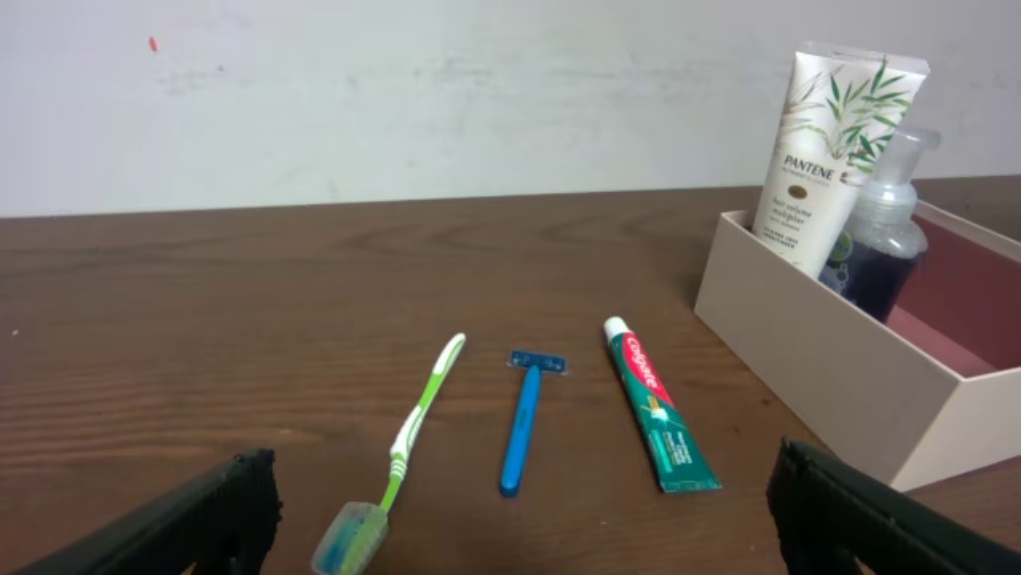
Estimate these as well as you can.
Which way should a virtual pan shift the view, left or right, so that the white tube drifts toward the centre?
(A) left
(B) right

B

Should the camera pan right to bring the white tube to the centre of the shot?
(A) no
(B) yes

B

